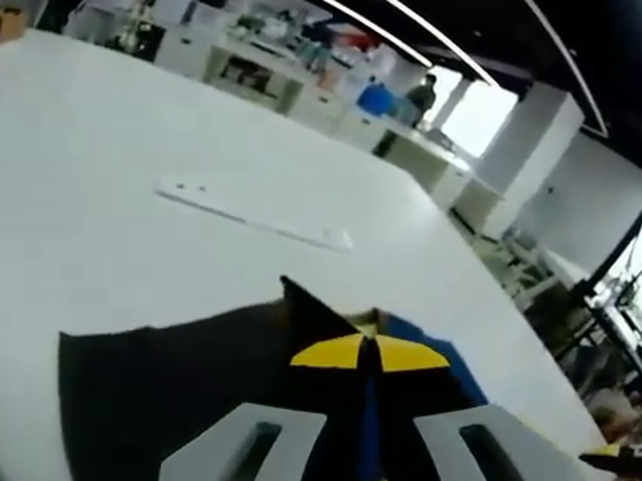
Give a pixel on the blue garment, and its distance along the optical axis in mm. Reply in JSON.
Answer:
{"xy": [436, 365], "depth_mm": 85}

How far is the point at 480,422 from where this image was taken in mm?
53

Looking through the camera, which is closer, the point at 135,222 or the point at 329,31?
the point at 135,222

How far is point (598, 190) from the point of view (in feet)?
9.086

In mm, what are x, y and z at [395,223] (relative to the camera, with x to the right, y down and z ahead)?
(164, -36, 630)

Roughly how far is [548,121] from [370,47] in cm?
379.4

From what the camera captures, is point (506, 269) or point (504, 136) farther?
point (504, 136)

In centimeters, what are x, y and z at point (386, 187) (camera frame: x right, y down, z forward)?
(18.4, -15.0, 81.5)

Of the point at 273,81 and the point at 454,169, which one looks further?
the point at 273,81

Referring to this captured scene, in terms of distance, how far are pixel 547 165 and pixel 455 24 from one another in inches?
104.72

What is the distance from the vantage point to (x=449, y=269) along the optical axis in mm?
574

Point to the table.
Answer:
(79,205)

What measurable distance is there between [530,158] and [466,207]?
3.813 ft

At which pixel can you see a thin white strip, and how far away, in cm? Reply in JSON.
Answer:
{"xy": [251, 212], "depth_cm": 41.5}

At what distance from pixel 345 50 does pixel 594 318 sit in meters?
6.015

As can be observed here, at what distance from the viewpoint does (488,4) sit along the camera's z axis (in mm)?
2347

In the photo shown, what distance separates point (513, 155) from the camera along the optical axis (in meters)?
3.352

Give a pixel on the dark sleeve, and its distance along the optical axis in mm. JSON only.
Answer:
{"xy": [149, 377], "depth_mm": 176}

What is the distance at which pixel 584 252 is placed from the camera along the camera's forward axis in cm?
282.7

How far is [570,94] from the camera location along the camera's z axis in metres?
2.611

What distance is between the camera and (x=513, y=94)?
3777mm
